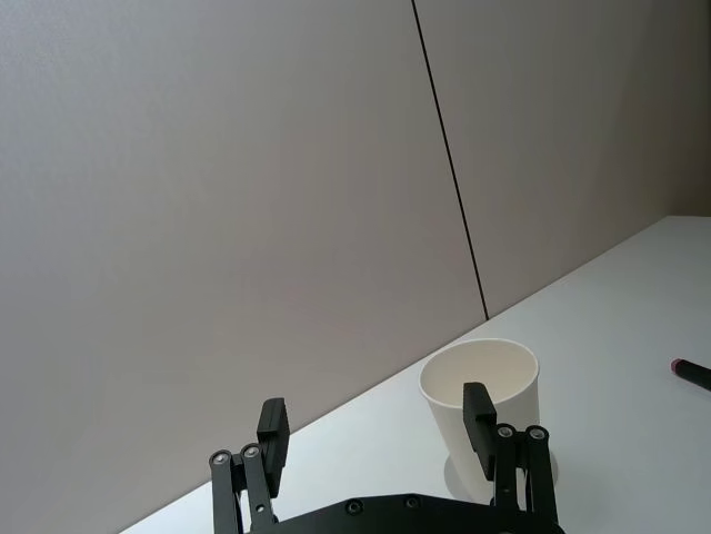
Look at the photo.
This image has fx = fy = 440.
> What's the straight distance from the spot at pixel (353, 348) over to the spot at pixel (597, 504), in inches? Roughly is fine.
11 in.
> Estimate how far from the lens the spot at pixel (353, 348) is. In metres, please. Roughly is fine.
0.53 m.
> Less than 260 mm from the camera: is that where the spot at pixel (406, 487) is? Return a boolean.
False
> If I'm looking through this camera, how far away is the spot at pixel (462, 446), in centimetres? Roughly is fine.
31 cm.
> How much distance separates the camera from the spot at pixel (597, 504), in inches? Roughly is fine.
13 in.
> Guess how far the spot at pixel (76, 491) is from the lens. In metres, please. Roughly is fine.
0.41 m.
